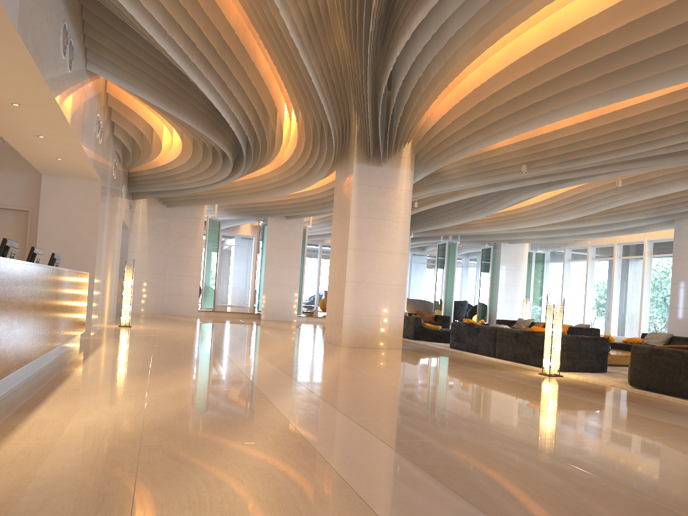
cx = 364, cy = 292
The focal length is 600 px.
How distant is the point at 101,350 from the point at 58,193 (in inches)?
129

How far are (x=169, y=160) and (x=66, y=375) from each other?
9.67 metres

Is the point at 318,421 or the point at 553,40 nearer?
the point at 318,421

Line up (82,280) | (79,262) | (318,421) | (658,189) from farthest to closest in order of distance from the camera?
(658,189) → (79,262) → (82,280) → (318,421)

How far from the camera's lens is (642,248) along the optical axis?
2000 centimetres

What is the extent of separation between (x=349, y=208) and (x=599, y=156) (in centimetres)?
450

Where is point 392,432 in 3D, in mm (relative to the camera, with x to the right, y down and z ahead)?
(200, 996, 4239)

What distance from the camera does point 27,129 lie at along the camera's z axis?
6.79 meters

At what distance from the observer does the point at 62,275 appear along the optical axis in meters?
6.70

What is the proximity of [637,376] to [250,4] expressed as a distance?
638cm

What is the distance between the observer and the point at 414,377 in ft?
24.3

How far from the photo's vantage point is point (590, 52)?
665 cm

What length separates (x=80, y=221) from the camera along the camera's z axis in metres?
9.86

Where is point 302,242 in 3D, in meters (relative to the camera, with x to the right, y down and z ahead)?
(-2.24, -1.82, 21.56)

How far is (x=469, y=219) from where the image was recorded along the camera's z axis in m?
18.0

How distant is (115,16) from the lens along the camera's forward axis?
6.99 meters

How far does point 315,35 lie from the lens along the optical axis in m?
6.54

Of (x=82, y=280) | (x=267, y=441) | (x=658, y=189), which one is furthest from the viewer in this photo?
(x=658, y=189)

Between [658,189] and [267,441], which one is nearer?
[267,441]

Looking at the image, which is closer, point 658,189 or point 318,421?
point 318,421

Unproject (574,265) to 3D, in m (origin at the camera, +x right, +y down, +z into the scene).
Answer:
(8.19, -1.07, 23.28)

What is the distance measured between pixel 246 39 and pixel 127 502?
631 centimetres

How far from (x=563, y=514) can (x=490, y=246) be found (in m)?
21.5
